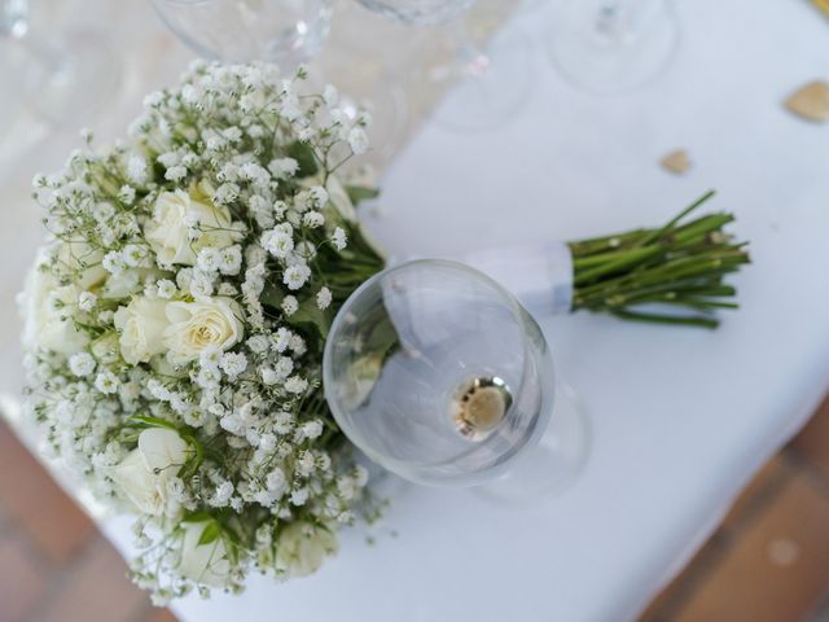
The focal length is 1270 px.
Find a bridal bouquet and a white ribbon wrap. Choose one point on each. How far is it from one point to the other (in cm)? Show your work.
Bridal bouquet: pixel (245, 323), depth: about 51.6 cm
White ribbon wrap: pixel (523, 274), depth: about 60.0 cm
Offset in the image plane: about 12.3 cm
Depth offset = 60.0 - 51.6 = 8.4 cm
Total distance = sqrt(offset in the image plane^2 + depth offset^2) = sqrt(12.3^2 + 8.4^2) = 14.9 cm
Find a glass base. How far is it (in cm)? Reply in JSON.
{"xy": [547, 456], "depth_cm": 60.5}
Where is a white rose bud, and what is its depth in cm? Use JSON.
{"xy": [181, 226], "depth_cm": 51.2}
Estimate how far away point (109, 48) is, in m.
0.75
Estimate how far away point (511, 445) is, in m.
0.52
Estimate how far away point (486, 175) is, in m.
0.66
